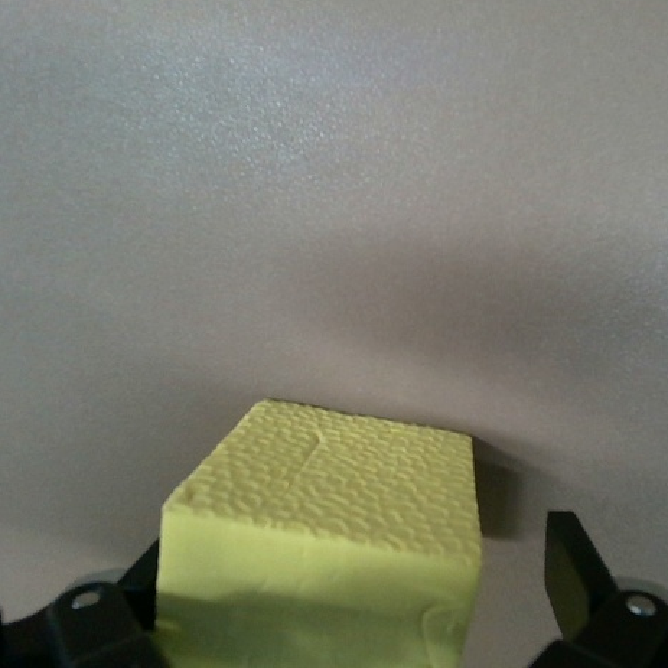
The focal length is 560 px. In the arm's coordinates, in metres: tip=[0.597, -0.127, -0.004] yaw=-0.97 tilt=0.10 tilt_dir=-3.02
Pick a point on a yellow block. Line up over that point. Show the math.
Yellow block: pixel (318, 531)
Going straight down, the gripper lands at: (382, 537)
Error right in the image ≈ -0.004 m
Error up in the image ≈ 0.037 m
Image right, in the arm's axes = (cos(yaw), sin(yaw)) = (cos(-0.97), sin(-0.97)) = (0.565, -0.825)
Image up, in the arm's axes = (-sin(yaw), cos(yaw)) = (0.825, 0.565)
Move = error right × image right + error up × image up = -0.004 × (0.565, -0.825) + 0.037 × (0.825, 0.565) = (0.028, 0.024) m
New position = tip + move = (0.597, -0.127) + (0.028, 0.024) = (0.625, -0.103) m
Length of the move = √(0.028² + 0.024²) = 0.037 m
Lined up before moving (within 0.02 m)? 0.037 ≥ 0.02, so no
